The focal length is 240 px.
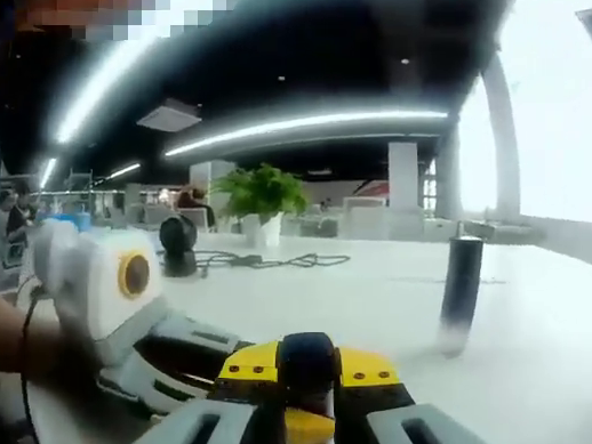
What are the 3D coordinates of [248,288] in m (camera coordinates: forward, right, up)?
(0.454, -0.093, -0.128)

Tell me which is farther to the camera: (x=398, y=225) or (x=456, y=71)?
(x=456, y=71)

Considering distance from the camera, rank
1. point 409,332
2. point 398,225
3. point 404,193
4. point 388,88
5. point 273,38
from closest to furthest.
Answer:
point 409,332 < point 398,225 < point 273,38 < point 388,88 < point 404,193

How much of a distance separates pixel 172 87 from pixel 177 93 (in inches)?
7.16

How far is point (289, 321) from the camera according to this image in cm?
31.3

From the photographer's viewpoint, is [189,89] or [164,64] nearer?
[164,64]

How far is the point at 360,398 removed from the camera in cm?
6.1

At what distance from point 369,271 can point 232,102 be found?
145.73 inches

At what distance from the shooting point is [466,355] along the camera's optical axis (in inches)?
6.75

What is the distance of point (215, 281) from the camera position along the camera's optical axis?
48.9 centimetres

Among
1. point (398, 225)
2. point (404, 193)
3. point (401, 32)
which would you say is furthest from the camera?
point (404, 193)

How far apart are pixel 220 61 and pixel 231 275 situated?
9.529 ft

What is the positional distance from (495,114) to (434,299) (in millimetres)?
2777

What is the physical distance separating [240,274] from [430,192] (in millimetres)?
5007

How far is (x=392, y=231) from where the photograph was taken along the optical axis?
4.572 feet

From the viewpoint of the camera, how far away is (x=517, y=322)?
0.645 feet

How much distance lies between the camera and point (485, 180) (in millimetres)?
2354

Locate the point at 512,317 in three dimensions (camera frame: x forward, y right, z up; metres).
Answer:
(0.213, 0.293, -0.131)

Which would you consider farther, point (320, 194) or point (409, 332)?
point (320, 194)

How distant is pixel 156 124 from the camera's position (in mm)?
3495

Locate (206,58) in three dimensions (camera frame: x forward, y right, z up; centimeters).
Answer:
(229.0, -112.5, 195.7)

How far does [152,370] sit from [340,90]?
12.063ft

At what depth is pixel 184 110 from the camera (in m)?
3.283
